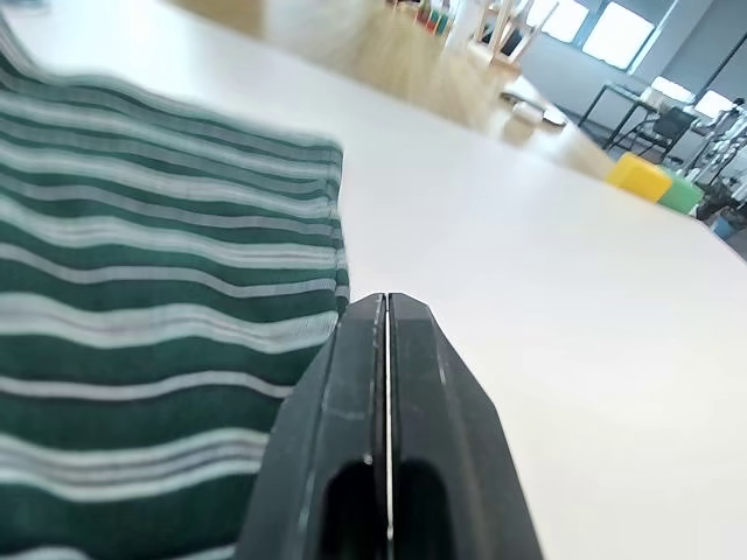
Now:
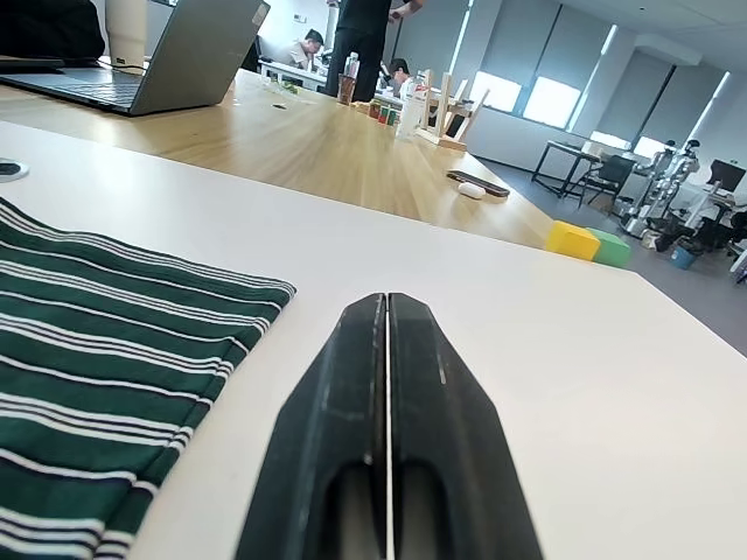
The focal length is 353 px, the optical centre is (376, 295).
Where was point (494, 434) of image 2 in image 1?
on the gripper
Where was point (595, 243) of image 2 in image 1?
[666, 182]
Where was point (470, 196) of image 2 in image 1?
[525, 120]
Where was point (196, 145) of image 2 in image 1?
[228, 17]
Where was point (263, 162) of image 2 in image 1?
[301, 47]
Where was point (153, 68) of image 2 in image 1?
out of view
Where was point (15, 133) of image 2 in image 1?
out of view
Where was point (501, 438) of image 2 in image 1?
on the gripper
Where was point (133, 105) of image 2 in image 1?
out of view
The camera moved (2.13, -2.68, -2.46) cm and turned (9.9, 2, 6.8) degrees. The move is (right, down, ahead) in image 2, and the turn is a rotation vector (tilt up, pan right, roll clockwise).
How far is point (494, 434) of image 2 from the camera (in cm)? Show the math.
Same point in image 1: it moves with the camera, so can't triangulate
Depth by eye ≈ 6.0 cm
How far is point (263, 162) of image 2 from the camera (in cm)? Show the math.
Same point in image 1: (301, 47)
Lens distortion: small
Corrected for the turn = (301, 47) rotated by (-9.9, -2, -6.8) degrees = (273, 137)
Parallax in y = 137 - 162 = -25 px
Pixels from centre = 137 - 295 = -158 px
Depth = (focal length * move down - pixels from centre * move ahead) / parallax = (353 * (-2.68) - (-158) * (-2.46)) / (-25) = (-946.04 - 388.68) / (-25) = -1334.72 / (-25) = 53.4 cm
